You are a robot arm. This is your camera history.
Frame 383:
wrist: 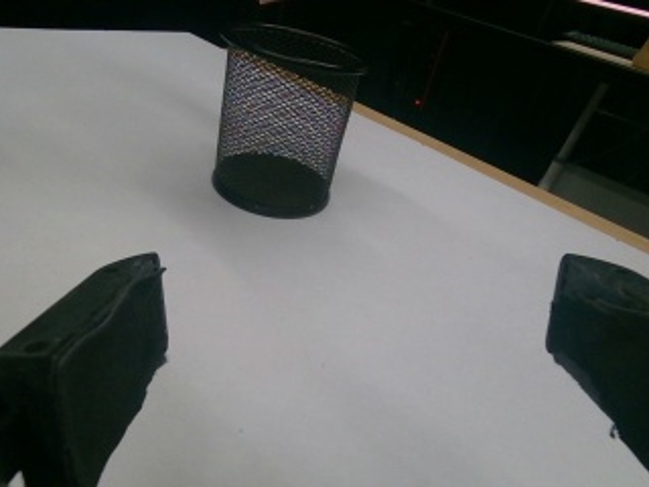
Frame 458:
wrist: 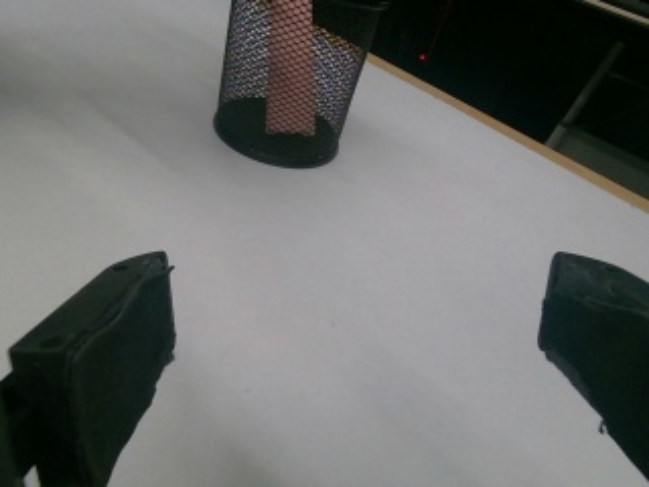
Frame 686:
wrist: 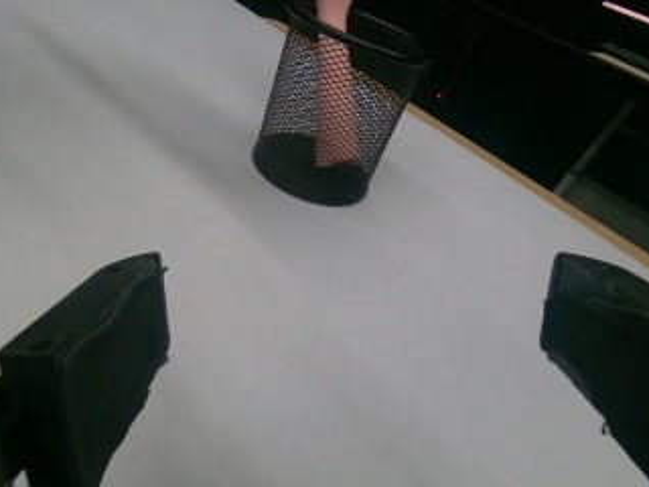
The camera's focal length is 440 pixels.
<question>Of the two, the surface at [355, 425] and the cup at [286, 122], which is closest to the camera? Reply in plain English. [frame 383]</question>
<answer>It looks like the surface at [355, 425] is nearer.</answer>
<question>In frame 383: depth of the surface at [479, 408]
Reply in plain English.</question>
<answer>Looks like 19.6 cm.</answer>
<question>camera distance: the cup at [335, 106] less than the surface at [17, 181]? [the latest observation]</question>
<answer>nope</answer>
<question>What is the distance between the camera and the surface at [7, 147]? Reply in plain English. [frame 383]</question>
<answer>27.5 cm or so.</answer>
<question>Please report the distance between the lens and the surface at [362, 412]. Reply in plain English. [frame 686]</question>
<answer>Roughly 17.2 cm.</answer>
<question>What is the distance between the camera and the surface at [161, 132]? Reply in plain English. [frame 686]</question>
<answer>Approximately 27.9 cm.</answer>
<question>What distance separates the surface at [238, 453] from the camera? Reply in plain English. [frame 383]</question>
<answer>I'd say 15.3 cm.</answer>
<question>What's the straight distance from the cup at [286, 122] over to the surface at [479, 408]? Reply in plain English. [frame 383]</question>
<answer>Close to 17.8 cm.</answer>
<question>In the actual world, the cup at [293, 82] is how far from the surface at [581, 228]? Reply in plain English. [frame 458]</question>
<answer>That's roughly 22.8 cm.</answer>
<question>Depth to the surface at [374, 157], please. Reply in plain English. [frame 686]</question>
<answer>About 27.6 cm.</answer>
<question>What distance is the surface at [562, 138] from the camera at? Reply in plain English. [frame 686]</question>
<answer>About 159.2 cm.</answer>
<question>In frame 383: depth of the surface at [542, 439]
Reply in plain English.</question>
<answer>Somewhere near 19.0 cm.</answer>
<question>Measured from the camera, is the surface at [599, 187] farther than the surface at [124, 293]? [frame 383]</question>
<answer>yep</answer>
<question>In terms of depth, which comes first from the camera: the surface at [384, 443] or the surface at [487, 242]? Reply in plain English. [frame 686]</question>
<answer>The surface at [384, 443] is closest.</answer>
